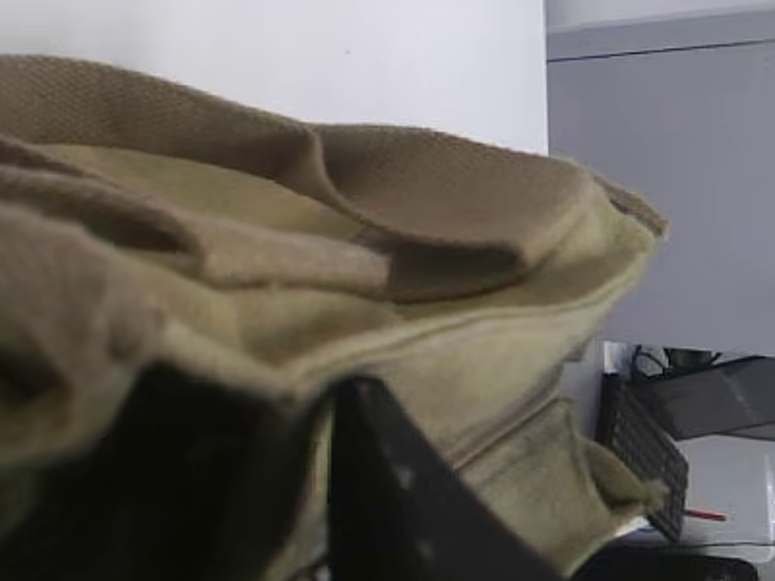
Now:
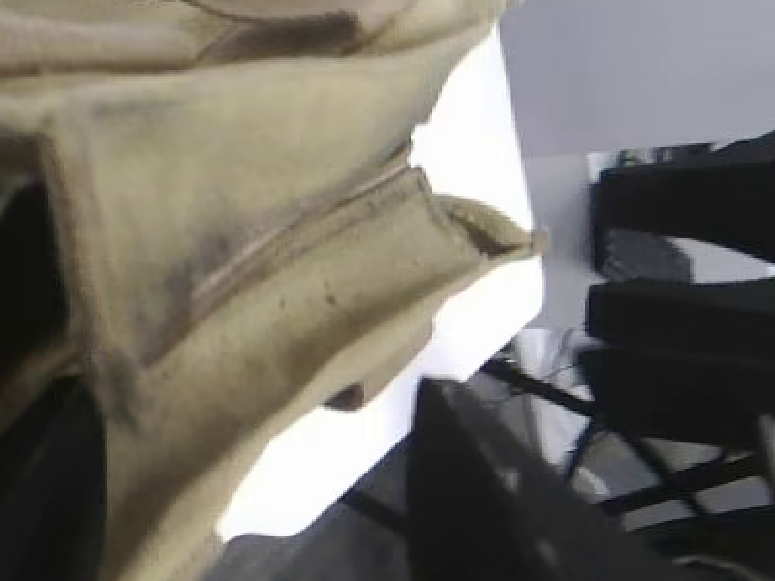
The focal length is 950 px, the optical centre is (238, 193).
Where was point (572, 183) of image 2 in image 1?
[588, 365]
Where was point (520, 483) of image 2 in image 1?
on the gripper
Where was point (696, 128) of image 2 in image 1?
[715, 336]
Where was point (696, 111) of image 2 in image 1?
[717, 319]
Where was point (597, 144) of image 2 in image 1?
[618, 336]
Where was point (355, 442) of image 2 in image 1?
out of view
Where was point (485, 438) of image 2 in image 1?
on the gripper
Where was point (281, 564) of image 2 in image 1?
out of view
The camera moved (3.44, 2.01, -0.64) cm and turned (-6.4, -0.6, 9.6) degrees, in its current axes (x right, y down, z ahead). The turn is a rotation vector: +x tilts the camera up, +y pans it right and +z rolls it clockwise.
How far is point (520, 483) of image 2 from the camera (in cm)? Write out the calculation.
In image 1: it moves with the camera, so can't triangulate
Depth: about 9.1 cm
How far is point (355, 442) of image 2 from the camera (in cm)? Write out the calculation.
In image 1: out of view, so can't triangulate
Depth: about 49.1 cm
